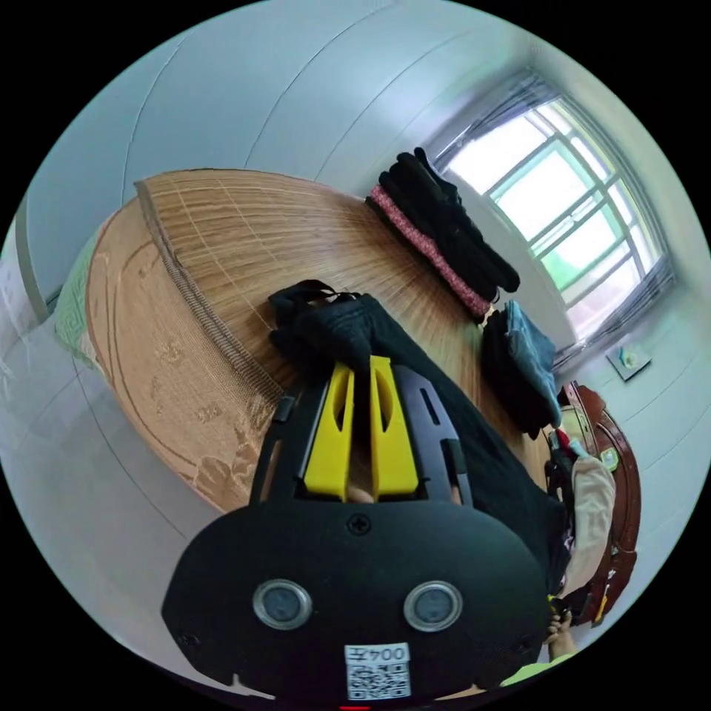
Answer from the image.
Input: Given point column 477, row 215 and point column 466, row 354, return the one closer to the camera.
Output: point column 466, row 354
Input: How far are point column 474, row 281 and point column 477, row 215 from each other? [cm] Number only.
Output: 228.9
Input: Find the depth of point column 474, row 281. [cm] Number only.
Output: 74.1
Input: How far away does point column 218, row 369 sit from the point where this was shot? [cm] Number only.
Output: 17.3
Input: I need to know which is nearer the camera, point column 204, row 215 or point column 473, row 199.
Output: point column 204, row 215
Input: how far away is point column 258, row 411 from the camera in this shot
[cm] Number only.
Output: 17.9
